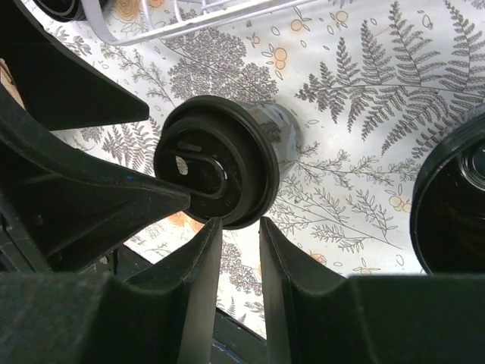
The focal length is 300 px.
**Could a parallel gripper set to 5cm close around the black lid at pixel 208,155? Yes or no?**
No

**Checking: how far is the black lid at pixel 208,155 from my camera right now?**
177mm

